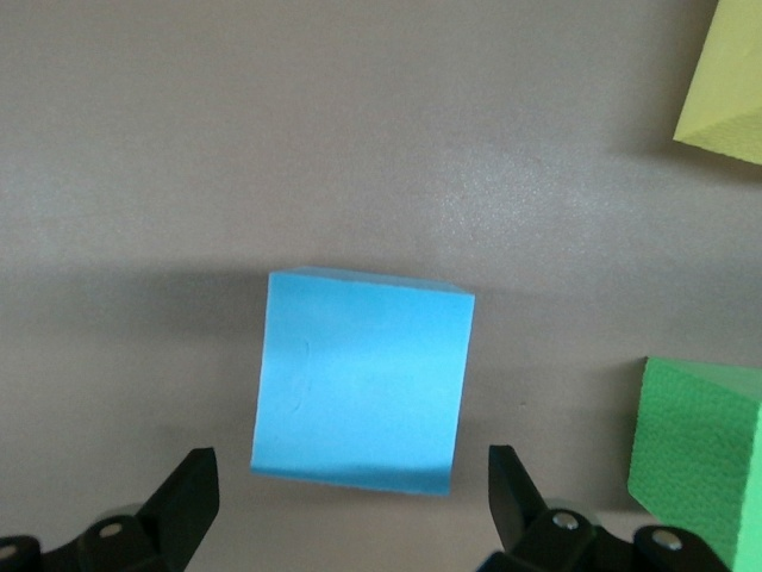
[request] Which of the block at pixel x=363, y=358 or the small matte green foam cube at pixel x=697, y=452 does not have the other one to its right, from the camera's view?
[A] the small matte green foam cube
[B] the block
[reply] [A]
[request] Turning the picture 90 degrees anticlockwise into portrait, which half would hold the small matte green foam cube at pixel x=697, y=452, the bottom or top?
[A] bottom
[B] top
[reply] [B]
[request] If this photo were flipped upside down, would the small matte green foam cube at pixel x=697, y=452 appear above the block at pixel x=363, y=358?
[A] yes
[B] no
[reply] [A]
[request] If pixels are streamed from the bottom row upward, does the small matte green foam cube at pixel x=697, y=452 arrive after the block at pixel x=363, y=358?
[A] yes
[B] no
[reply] [B]
